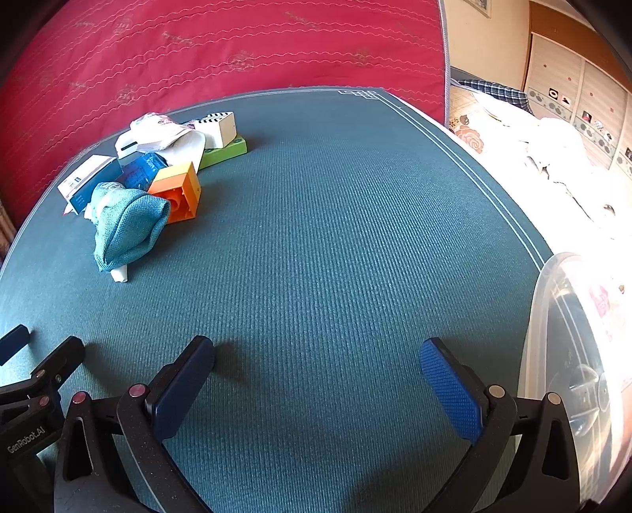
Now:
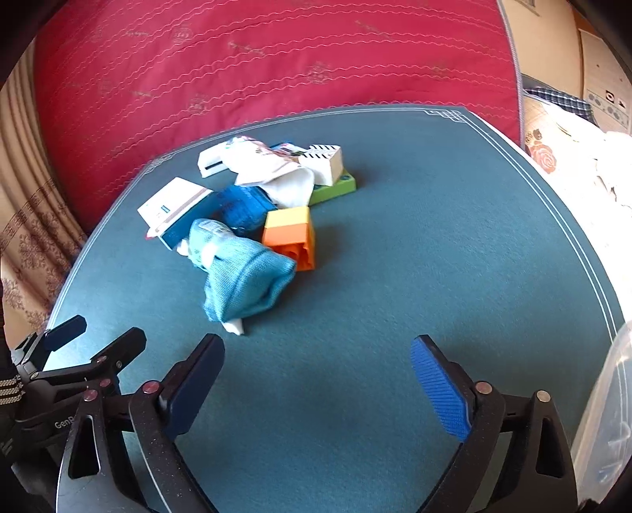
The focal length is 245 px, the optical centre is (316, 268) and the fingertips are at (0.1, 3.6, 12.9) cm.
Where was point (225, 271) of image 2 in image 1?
[110, 215]
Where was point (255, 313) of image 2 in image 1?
[136, 257]
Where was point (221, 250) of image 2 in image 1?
[111, 200]
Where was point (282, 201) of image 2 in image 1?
[177, 165]
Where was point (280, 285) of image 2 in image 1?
[157, 227]
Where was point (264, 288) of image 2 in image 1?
[143, 231]
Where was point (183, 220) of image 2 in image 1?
[89, 185]
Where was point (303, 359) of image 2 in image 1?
[174, 297]
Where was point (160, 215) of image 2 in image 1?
[73, 185]
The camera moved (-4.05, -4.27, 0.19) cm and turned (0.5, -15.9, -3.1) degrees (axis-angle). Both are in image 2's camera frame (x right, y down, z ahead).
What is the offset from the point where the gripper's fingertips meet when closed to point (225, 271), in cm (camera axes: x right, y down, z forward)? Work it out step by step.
Same point in image 1: (110, 215)
Lens distortion: too large to triangulate
Estimated depth ≈ 14.8 cm
Right of the camera ≈ -5.7 cm
Down from the camera ≈ 0.2 cm
From the fingertips = (right, down, depth) - fingertips = (-5.7, 0.2, 14.8) - (0.1, 3.6, 12.9) = (-5.8, -3.4, 1.9) cm
Between the fingers? no
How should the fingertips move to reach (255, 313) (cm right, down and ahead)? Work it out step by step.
Same point in image 1: (136, 257)
Lens distortion: too large to triangulate
Estimated depth ≈ 16.5 cm
Right of the camera = (x - centre x) * depth / focal length = (255 - 316) * 16.5 / 245 = -4.1 cm
Down from the camera = (y - centre y) * depth / focal length = (313 - 268) * 16.5 / 245 = 3.0 cm
From the fingertips = (right, down, depth) - fingertips = (-4.1, 3.0, 16.5) - (0.1, 3.6, 12.9) = (-4.2, -0.6, 3.6) cm
Between the fingers? no
